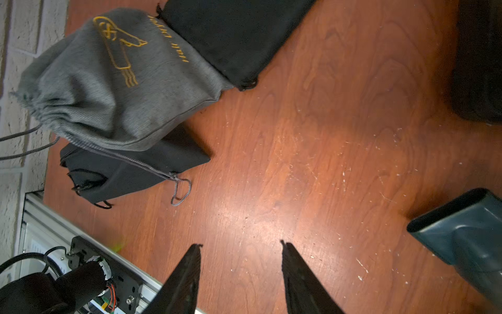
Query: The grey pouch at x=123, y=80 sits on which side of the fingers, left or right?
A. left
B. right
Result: A. left
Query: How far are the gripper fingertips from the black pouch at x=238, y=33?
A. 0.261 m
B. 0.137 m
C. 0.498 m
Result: A. 0.261 m
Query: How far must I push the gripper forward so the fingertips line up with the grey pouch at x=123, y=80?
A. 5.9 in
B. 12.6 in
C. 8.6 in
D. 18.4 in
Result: A. 5.9 in
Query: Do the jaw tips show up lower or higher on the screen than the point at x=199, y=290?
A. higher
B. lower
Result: A. higher
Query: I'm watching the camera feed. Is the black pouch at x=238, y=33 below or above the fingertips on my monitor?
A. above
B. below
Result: A. above
